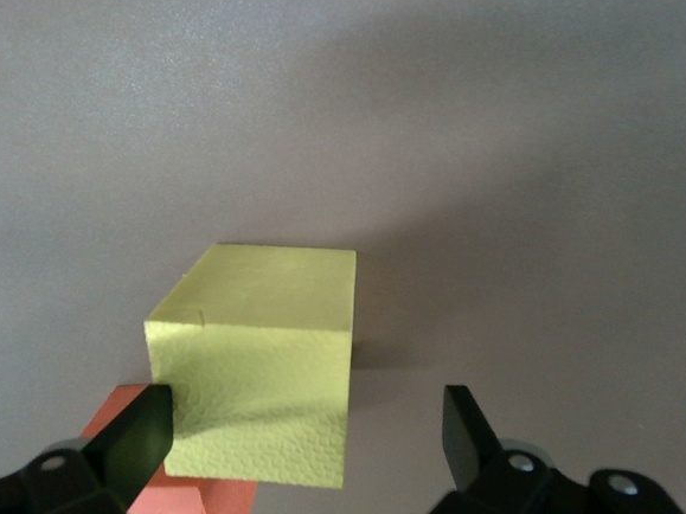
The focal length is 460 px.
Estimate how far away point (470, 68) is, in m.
0.16
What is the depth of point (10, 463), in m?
0.24
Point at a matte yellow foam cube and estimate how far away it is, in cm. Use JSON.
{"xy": [251, 335], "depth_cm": 13.1}
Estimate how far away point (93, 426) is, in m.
0.19
